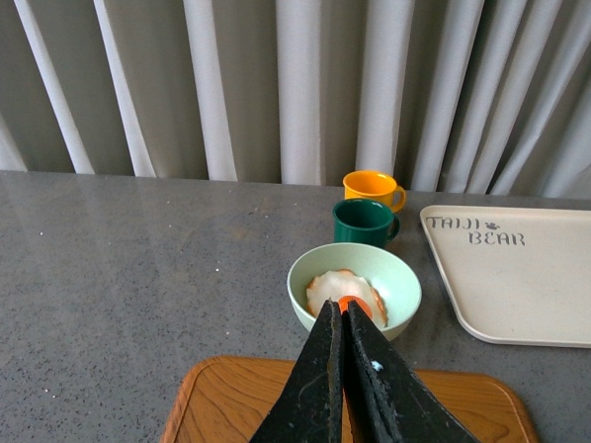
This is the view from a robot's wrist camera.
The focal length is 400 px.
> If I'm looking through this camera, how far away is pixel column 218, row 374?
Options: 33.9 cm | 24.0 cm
33.9 cm
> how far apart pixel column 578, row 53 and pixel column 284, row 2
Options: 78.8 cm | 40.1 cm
40.1 cm
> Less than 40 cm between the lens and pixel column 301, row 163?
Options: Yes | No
No
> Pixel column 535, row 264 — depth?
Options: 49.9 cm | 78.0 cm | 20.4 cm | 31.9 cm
49.9 cm
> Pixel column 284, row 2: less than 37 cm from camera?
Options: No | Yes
No
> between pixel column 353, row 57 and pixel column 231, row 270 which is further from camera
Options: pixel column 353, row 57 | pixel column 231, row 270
pixel column 353, row 57
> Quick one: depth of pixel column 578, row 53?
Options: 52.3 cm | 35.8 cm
52.3 cm
